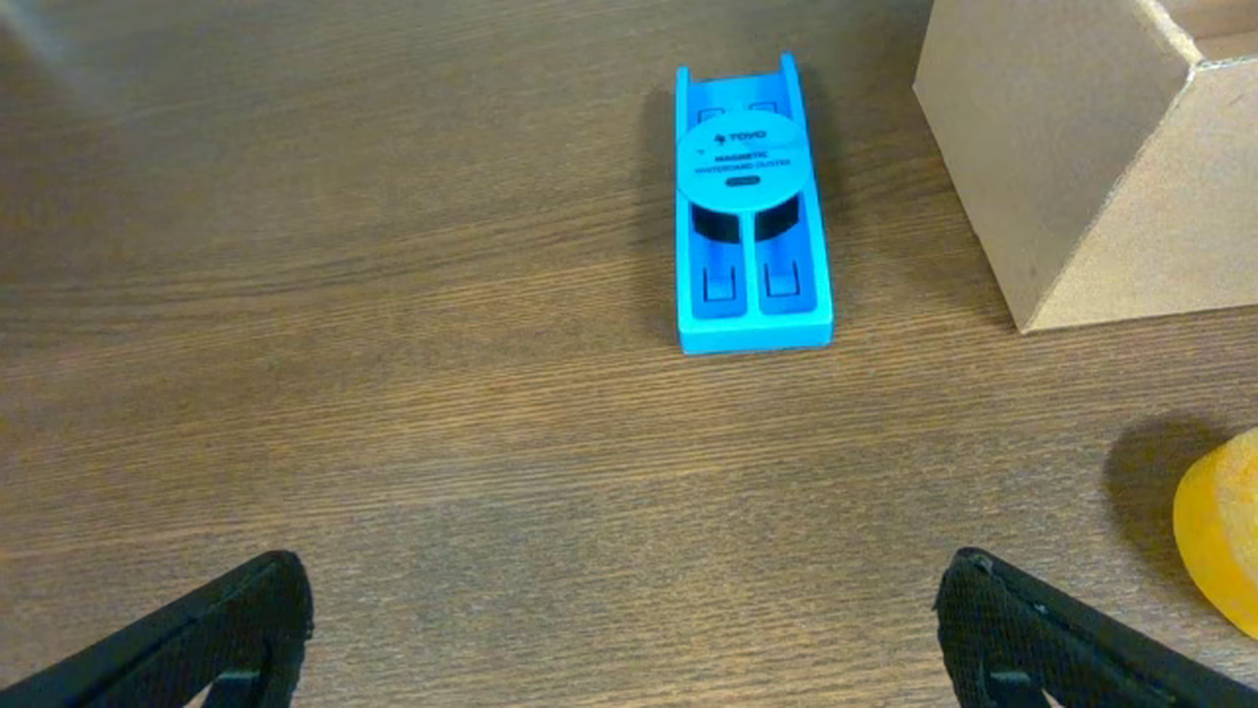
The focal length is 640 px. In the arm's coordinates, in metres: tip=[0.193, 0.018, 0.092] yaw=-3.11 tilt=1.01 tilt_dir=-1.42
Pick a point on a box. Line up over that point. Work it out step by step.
Box: at (1089, 95)
Going straight down, the gripper lands at: (690, 658)
Offset right in the picture ≈ 0.117 m
Offset up in the picture ≈ 0.123 m
Picture right, in the arm's axes = (cos(yaw), sin(yaw)) = (cos(-3.11), sin(-3.11)) = (-1.000, -0.032)
Picture up, in the arm's axes = (-sin(yaw), cos(yaw)) = (0.032, -1.000)
Move = offset right × picture right + offset up × picture up = 0.117 × (-1.000, -0.032) + 0.123 × (0.032, -1.000) = (-0.113, -0.127) m
Target = tip + move = (0.193, 0.018) + (-0.113, -0.127) = (0.080, -0.109) m
Length of the move = √((-0.113)² + (-0.127)²) = 0.170 m
Lined up to begin with (within 0.02 m)? 0.170 ≥ 0.02, so no
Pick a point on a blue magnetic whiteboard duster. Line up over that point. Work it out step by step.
Blue magnetic whiteboard duster: at (753, 266)
Going straight down, the gripper lands at: (690, 658)
Offset right in the picture ≈ 0.029 m
Offset up in the picture ≈ 0.122 m
Picture right, in the arm's axes = (cos(yaw), sin(yaw)) = (cos(-3.11), sin(-3.11)) = (-1.000, -0.032)
Picture up, in the arm's axes = (-sin(yaw), cos(yaw)) = (0.032, -1.000)
Move = offset right × picture right + offset up × picture up = 0.029 × (-1.000, -0.032) + 0.122 × (0.032, -1.000) = (-0.025, -0.123) m
Target = tip + move = (0.193, 0.018) + (-0.025, -0.123) = (0.168, -0.105) m
Length of the move = √((-0.025)² + (-0.123)²) = 0.126 m
Lined up to begin with (within 0.02 m)? 0.126 ≥ 0.02, so no
